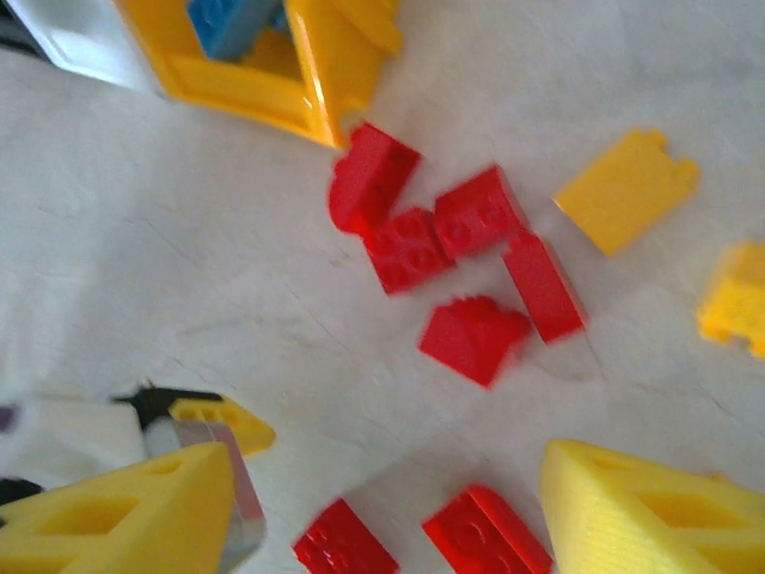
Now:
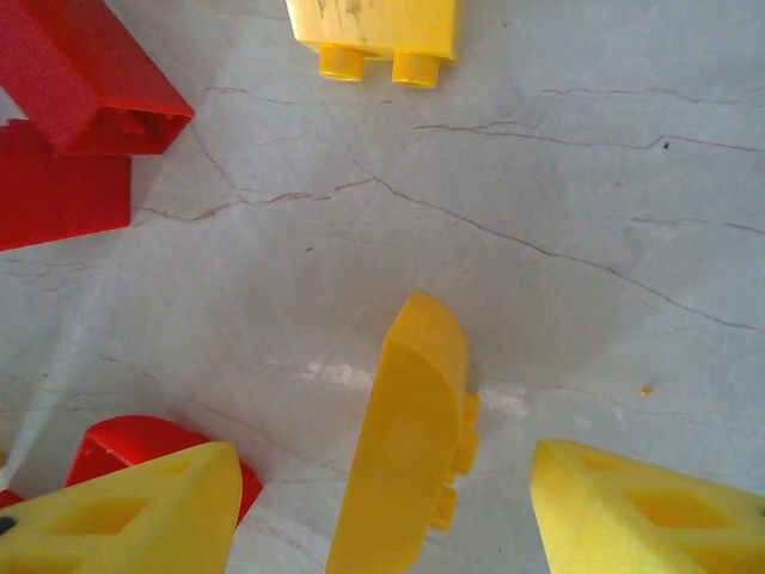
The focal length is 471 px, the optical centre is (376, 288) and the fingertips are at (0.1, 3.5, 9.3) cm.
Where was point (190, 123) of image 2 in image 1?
[584, 327]
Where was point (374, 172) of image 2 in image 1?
[709, 392]
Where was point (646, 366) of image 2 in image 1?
out of view
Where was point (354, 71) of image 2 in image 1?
[724, 342]
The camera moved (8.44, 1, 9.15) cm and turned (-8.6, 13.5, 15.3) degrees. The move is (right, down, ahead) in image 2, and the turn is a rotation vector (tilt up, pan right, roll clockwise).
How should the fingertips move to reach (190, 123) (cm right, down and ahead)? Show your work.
In image 1: (584, 327)
Lens distortion: small
Corrected for the turn = (584, 327) rotated by (8.6, -13.5, -15.3) degrees = (457, 218)
Disparity in x = 457 - 190 = 267 px
Pixels from centre = 457 - 376 = 81 px
Depth = (focal length * move right - pixels from centre * move ahead) / disparity = (471 * 8.44 - 81 * 9.15) / 267 = (3975.24 - 741.15) / 267 = 3234.09 / 267 = 12.1 cm
Right of the camera = (x - centre x) * depth / focal length = (190 - 376) * 12.1 / 471 = -4.8 cm
Down from the camera = (y - centre y) * depth / focal length = (123 - 288) * 12.1 / 471 = -4.2 cm
From the fingertips = (right, down, depth) - fingertips = (-4.8, -4.2, 12.1) - (0.1, 3.5, 9.3) = (-4.9, -7.7, 2.8) cm
Between the fingers? no
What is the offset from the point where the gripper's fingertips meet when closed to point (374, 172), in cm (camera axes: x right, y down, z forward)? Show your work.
In image 1: (709, 392)
Lens distortion: small
Corrected for the turn = (709, 392) rotated by (8.6, -13.5, -15.3) degrees = (567, 247)
Disparity in x = 567 - 374 = 193 px
Pixels from centre = 567 - 376 = 191 px
Depth = (focal length * move right - pixels from centre * move ahead) / disparity = (471 * 8.44 - 191 * 9.15) / 193 = (3975.24 - 1747.65) / 193 = 2227.59 / 193 = 11.5 cm
Right of the camera = (x - centre x) * depth / focal length = (374 - 376) * 11.5 / 471 = 0.0 cm
Down from the camera = (y - centre y) * depth / focal length = (172 - 288) * 11.5 / 471 = -2.8 cm
From the fingertips = (right, down, depth) - fingertips = (0.0, -2.8, 11.5) - (0.1, 3.5, 9.3) = (-0.1, -6.3, 2.2) cm
Between the fingers? no
